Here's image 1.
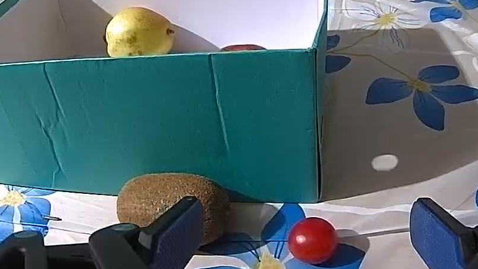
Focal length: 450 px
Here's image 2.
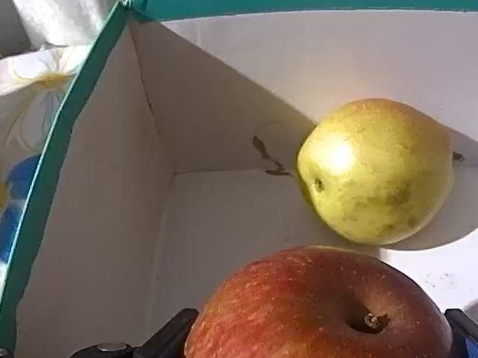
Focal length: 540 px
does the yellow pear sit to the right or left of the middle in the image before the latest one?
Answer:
left
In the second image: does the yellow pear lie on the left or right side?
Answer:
right
